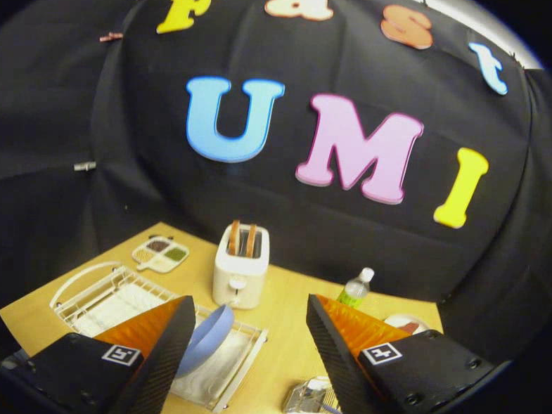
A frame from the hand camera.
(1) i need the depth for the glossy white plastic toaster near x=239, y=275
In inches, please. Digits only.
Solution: 18.6
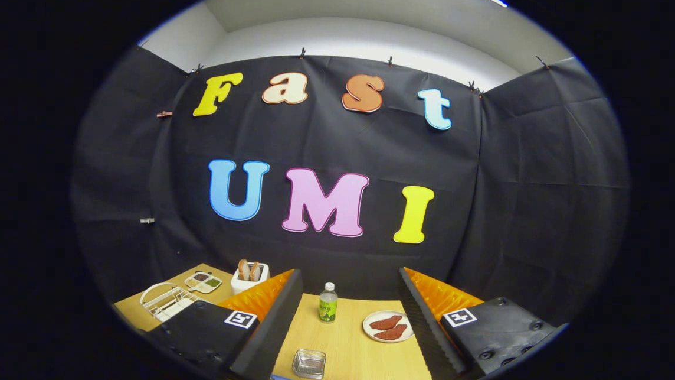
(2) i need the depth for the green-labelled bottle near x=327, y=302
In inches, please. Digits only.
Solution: 20.6
